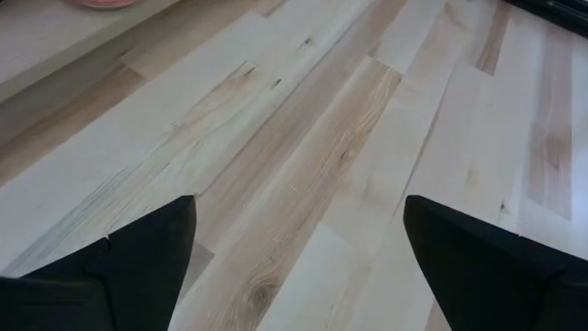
Looking through the camera, the wooden board near (4,47) is about 20 cm away.
To be in line with the wooden board near (4,47), the fingertips should slide 17 cm to the left.
